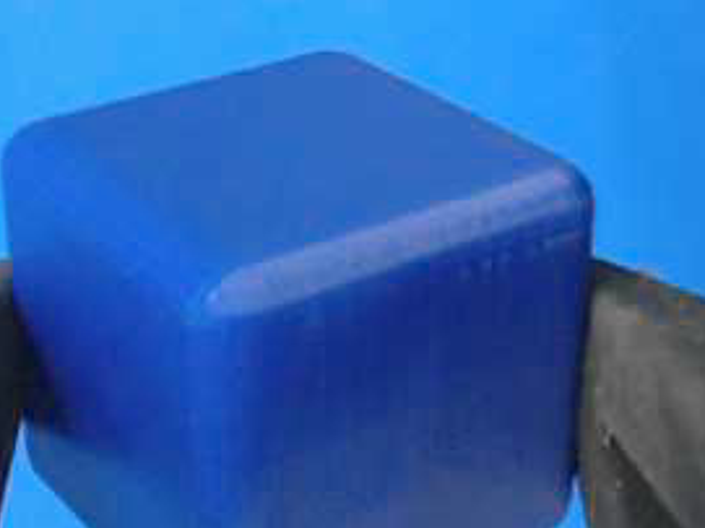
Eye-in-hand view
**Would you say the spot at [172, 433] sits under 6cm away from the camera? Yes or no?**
No

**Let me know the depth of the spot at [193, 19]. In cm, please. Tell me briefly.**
The spot at [193, 19] sits about 41.2cm away.

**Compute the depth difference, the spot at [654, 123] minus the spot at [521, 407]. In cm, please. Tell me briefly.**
The gap is 29.1cm.

